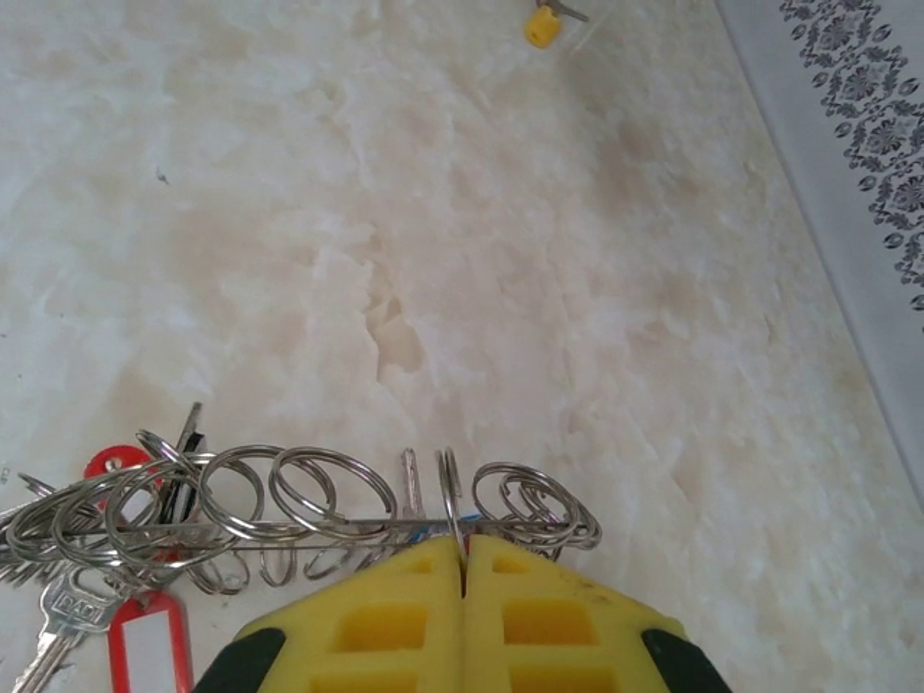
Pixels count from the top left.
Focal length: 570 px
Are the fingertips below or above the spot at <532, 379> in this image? Below.
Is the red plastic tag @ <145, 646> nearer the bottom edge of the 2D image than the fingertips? Yes.
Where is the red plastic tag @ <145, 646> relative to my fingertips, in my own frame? 4.3 in to the left, then 4.0 in down, then 2.4 in forward.
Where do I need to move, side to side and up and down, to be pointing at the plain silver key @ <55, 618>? 5.3 in to the left, then 3.4 in down.
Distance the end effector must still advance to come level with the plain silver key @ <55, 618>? 2.4 in.
